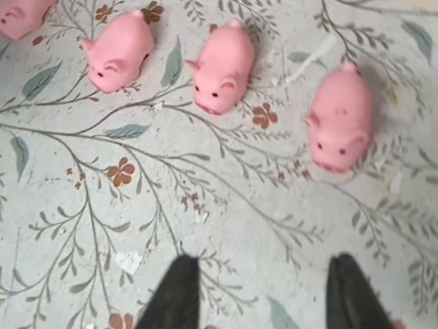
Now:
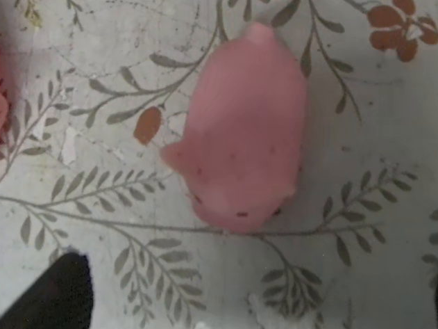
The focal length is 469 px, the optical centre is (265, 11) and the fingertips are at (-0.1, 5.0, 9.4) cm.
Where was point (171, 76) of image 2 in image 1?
out of view
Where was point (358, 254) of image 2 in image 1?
out of view
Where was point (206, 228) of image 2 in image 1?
out of view
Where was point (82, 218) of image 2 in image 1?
[394, 229]
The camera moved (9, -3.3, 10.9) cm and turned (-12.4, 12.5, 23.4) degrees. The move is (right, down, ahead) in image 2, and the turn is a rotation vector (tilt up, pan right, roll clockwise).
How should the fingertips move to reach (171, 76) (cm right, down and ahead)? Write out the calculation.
Match in image 1: out of view, so can't triangulate
Depth by eye ≈ 14.3 cm
Right of the camera = (x - centre x) * depth / focal length = (171 - 265) * 14.3 / 469 = -2.9 cm
Down from the camera = (y - centre y) * depth / focal length = (76 - 11) * 14.3 / 469 = 2.0 cm
Offset = (right, down, depth) - fingertips = (-2.9, 2.0, 14.3) - (-0.1, 5.0, 9.4) = (-2.8, -3.0, 4.9) cm
Between the fingers? no
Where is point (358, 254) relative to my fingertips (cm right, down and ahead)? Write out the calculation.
Match in image 1: out of view, so can't triangulate
Depth by eye ≈ 12.7 cm
Right of the camera ≈ 2.5 cm
Down from the camera ≈ 6.2 cm
Offset = (right, down, depth) - fingertips = (2.5, 6.2, 12.7) - (-0.1, 5.0, 9.4) = (2.6, 1.2, 3.3) cm
Between the fingers? no
